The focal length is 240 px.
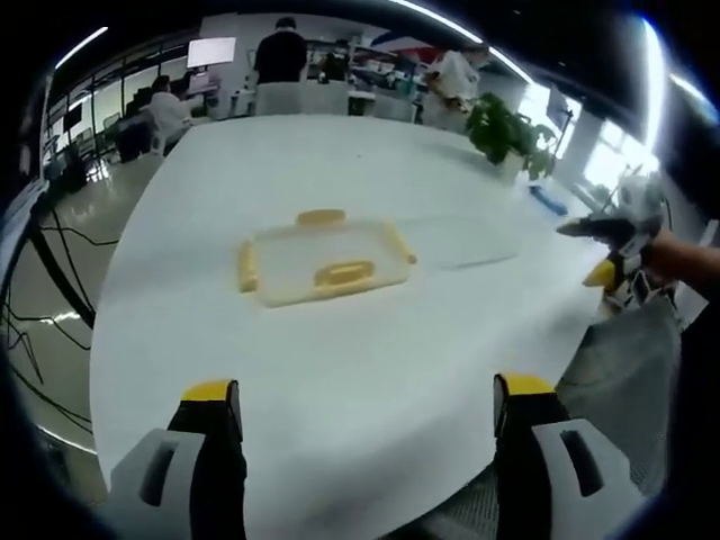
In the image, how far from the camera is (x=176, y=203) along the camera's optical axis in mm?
302

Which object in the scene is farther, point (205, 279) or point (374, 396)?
point (205, 279)

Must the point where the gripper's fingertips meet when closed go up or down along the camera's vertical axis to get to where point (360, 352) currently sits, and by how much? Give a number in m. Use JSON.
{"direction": "down", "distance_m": 0.023}

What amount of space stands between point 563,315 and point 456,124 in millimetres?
1440

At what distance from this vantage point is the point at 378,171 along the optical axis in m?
0.493

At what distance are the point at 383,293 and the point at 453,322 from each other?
3.35 inches

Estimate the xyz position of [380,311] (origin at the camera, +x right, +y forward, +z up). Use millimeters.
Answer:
(14, 239, -42)

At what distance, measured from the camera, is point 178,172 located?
0.377 meters

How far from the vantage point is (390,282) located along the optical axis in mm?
267

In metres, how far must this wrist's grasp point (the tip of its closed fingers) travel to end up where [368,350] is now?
0.085

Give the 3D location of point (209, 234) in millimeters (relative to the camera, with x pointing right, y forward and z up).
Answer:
(-211, 267, 47)

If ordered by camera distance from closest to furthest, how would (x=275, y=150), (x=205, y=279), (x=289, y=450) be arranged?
(x=289, y=450) < (x=205, y=279) < (x=275, y=150)

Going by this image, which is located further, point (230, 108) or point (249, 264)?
point (230, 108)

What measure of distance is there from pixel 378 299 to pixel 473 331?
11.2 centimetres

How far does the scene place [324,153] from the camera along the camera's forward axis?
20.68 inches

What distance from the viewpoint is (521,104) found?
3.254 meters

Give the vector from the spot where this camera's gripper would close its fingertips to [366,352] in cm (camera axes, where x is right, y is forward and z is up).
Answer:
(0.1, 8.0, -2.3)

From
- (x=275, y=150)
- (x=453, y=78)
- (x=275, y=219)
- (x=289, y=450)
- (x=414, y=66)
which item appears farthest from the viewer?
(x=414, y=66)

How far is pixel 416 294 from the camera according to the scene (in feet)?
0.868

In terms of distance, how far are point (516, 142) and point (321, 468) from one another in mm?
924

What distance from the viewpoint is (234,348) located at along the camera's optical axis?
0.179 m

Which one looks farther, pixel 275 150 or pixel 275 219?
pixel 275 150

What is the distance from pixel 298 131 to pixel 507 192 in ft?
2.283

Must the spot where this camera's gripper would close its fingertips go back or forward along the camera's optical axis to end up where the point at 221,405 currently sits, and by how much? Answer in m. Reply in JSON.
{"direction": "back", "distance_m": 0.054}

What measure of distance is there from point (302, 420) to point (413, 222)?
1.030 feet

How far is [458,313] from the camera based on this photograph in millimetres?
256

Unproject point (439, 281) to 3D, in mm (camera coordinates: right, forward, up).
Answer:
(89, 285, -15)
